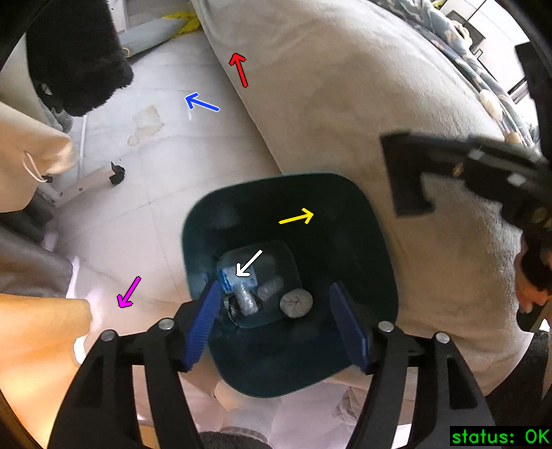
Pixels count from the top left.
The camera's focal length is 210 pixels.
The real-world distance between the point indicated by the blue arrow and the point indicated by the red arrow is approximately 23.0 centimetres.
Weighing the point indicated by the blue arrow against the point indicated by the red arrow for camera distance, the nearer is the point indicated by the red arrow.
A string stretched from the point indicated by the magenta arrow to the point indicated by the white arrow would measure 30.0 centimetres.
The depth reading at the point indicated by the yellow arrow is 34.9 centimetres.
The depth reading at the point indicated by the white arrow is 44.1 centimetres.
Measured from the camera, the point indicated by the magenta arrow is 38.1 centimetres away.
